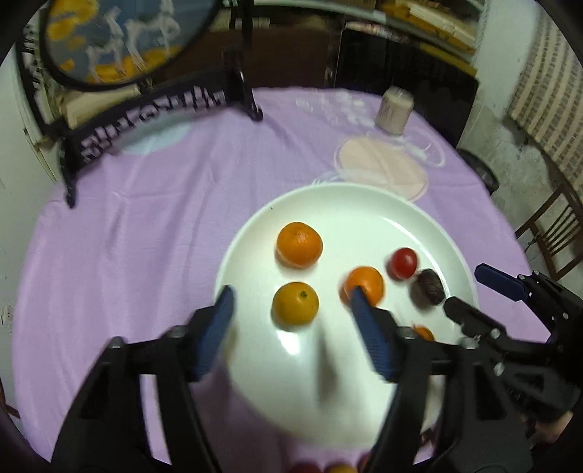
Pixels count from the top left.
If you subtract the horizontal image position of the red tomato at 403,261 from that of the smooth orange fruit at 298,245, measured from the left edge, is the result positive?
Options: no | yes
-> no
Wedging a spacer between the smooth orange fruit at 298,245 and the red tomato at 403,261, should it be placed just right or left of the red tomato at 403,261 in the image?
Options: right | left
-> left
